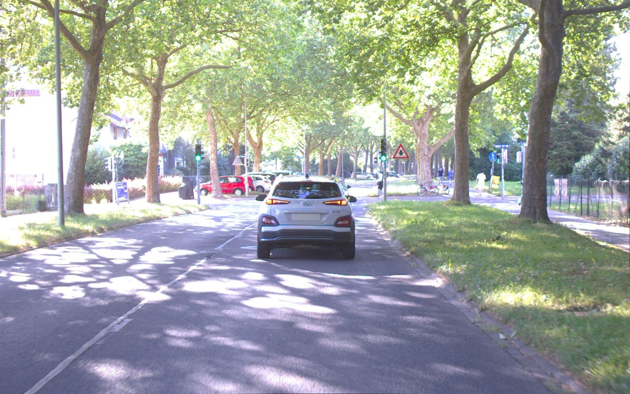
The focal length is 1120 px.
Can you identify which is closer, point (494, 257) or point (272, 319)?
point (272, 319)

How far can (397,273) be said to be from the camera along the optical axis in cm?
1785

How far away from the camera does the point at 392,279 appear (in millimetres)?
16629

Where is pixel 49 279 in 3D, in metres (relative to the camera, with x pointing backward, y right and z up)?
(-16.26, -3.81, -1.25)

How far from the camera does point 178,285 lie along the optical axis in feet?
51.5

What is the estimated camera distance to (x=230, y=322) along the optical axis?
11.8 meters

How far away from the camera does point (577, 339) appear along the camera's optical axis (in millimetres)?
9358

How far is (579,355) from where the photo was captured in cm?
882

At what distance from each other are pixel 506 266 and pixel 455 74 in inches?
1322

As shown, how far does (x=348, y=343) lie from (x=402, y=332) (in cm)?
100

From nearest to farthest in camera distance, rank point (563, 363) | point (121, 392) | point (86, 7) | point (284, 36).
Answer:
point (121, 392), point (563, 363), point (86, 7), point (284, 36)

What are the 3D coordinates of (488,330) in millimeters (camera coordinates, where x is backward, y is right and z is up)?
(-11265, 1759, -1364)

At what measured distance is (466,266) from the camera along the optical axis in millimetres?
17210

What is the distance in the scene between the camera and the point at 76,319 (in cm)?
1192

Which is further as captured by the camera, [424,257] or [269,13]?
[269,13]

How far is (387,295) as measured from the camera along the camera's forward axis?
14.6 meters

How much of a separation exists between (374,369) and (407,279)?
304 inches

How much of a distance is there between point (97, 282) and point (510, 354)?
306 inches

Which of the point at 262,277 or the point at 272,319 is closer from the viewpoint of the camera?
the point at 272,319

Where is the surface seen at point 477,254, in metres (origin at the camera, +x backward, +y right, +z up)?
(-19.11, 2.79, -1.04)

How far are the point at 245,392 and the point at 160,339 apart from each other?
254 centimetres

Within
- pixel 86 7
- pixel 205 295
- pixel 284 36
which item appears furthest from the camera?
pixel 284 36

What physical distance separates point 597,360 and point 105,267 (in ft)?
37.4
